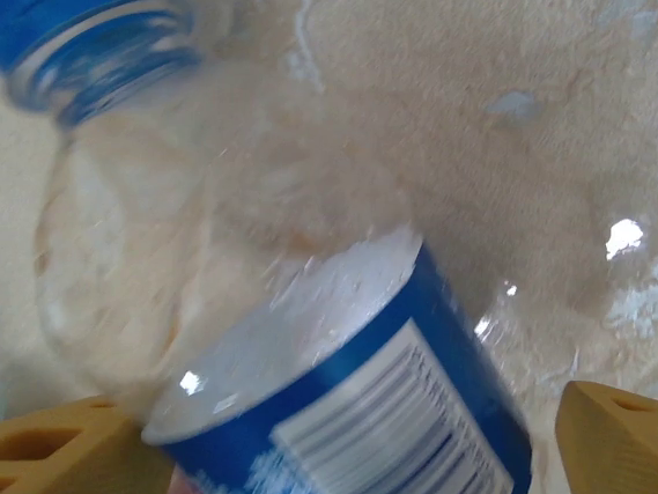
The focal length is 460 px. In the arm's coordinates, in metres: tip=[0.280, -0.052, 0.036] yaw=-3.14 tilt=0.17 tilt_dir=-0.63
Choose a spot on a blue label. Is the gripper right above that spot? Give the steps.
Blue label: at (401, 426)
Going straight down, the gripper lands at: (385, 332)
Error right in the picture: about 0.008 m
Error up in the picture: about 0.020 m (as if seen from straight overhead; perspective puts the point's pixel below the landing spot)
Picture right, in the arm's axes = (cos(yaw), sin(yaw)) = (cos(-3.14), sin(-3.14)) = (-1.000, -0.002)
Picture up, in the arm's axes = (-sin(yaw), cos(yaw)) = (0.002, -1.000)
Move = error right * picture right + error up * picture up = 0.008 * (-1.000, -0.002) + 0.020 * (0.002, -1.000) = (-0.008, -0.020) m
New position = tip + move = (0.280, -0.052) + (-0.008, -0.020) = (0.272, -0.072) m
Distance to move = sqrt((-0.008)^2 + (-0.020)^2) = 0.022 m
Lined up (within 0.02 m)? 0.022 >= 0.02, so no
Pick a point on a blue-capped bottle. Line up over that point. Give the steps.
Blue-capped bottle: at (266, 303)
Going straight down, the gripper lands at: (385, 332)
Error right in the picture: about -0.011 m
Error up in the picture: about 0.035 m
Picture right, in the arm's axes = (cos(yaw), sin(yaw)) = (cos(-3.14), sin(-3.14)) = (-1.000, -0.002)
Picture up, in the arm's axes = (-sin(yaw), cos(yaw)) = (0.002, -1.000)
Move = error right * picture right + error up * picture up = -0.011 * (-1.000, -0.002) + 0.035 * (0.002, -1.000) = (0.011, -0.035) m
New position = tip + move = (0.280, -0.052) + (0.011, -0.035) = (0.291, -0.087) m
Distance to move = sqrt(0.011^2 + (-0.035)^2) = 0.037 m
Lined up before moving (within 0.02 m)? 0.037 >= 0.02, so no
